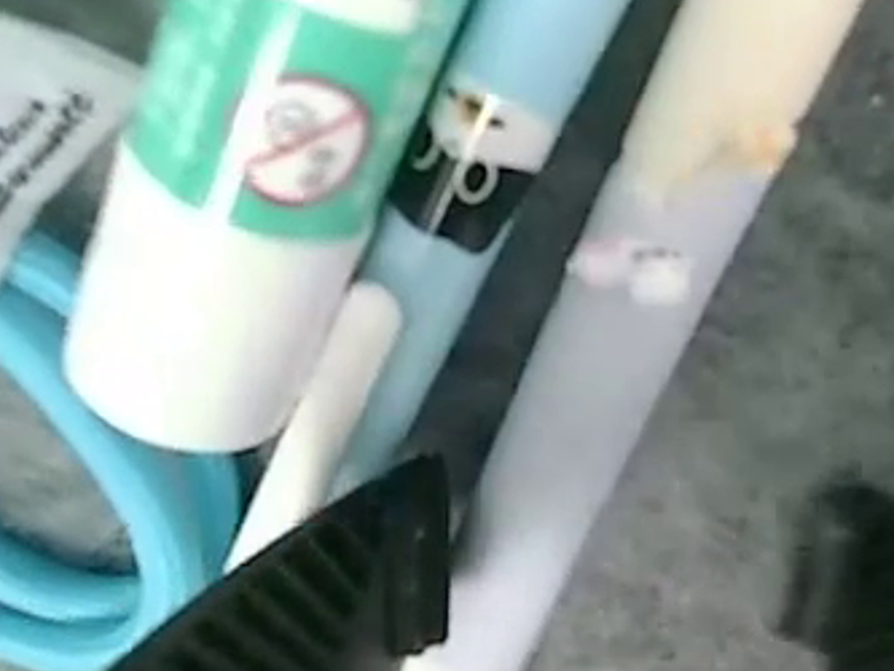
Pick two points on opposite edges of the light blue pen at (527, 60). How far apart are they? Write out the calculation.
Actual span ≈ 1.1 cm
Edge pixels: (464, 31), (584, 86)
Apparent span = sqrt((584 - 464)^2 + (86 - 31)^2) = 132 px
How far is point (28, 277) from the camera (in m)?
0.110
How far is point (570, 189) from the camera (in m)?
0.108
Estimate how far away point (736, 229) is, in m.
0.105
